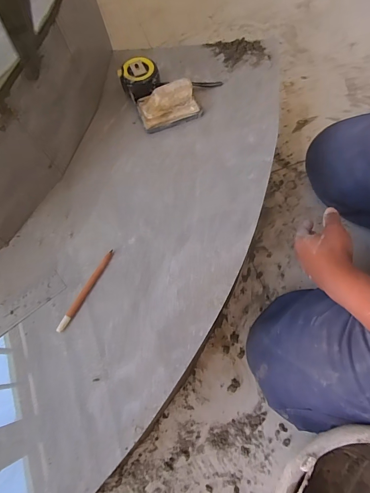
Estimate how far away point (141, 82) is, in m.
0.56
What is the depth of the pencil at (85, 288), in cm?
45.8
